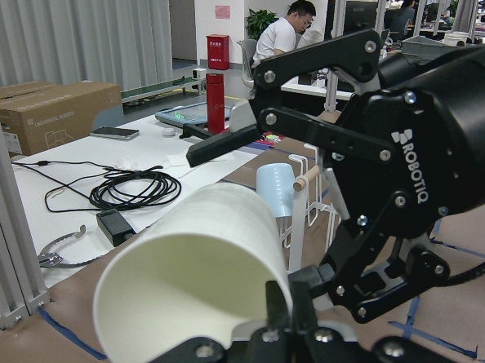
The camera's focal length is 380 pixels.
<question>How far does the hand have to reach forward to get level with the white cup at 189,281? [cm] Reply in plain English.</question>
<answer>To be level with the white cup at 189,281, the gripper must still advance 3.4 cm.</answer>
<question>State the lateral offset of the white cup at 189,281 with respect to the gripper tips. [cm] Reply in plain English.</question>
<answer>The left-right offset of the white cup at 189,281 with respect to the end effector is 5.0 cm left.</answer>
